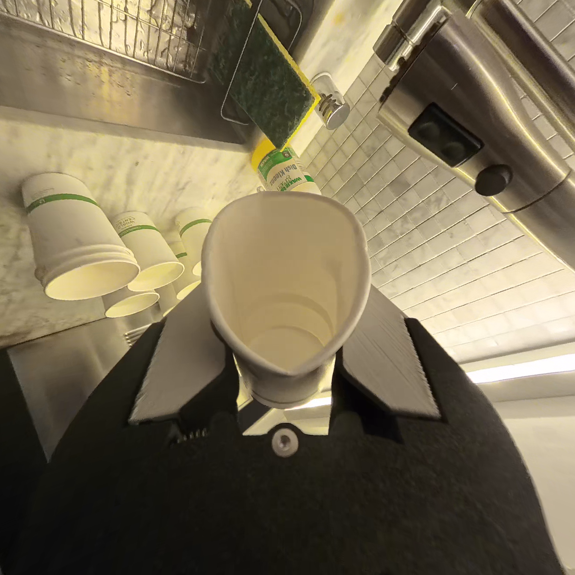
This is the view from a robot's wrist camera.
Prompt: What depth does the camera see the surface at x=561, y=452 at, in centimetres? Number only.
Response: 27.2

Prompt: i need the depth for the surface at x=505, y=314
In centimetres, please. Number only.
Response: 33.9

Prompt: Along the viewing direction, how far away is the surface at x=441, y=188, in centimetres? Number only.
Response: 35.1

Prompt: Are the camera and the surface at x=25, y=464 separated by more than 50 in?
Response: No

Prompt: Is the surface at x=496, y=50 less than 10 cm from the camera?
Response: No

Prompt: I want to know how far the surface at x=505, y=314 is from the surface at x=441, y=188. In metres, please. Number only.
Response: 0.200

